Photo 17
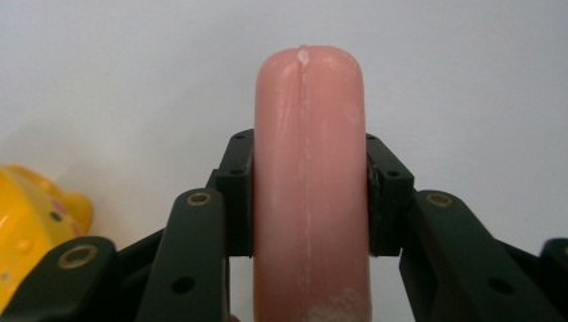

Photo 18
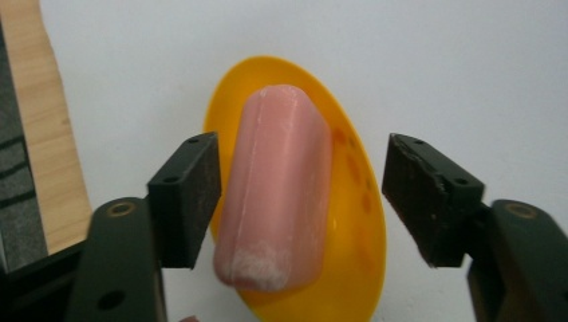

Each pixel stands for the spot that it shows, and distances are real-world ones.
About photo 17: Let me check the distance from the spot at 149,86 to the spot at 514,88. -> about 24.8 cm
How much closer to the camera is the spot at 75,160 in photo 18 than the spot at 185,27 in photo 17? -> 2.8 cm
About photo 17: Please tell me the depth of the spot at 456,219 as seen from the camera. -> about 6.6 cm
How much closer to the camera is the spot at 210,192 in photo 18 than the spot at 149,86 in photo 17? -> 10.5 cm
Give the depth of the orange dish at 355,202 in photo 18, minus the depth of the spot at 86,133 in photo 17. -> -5.2 cm
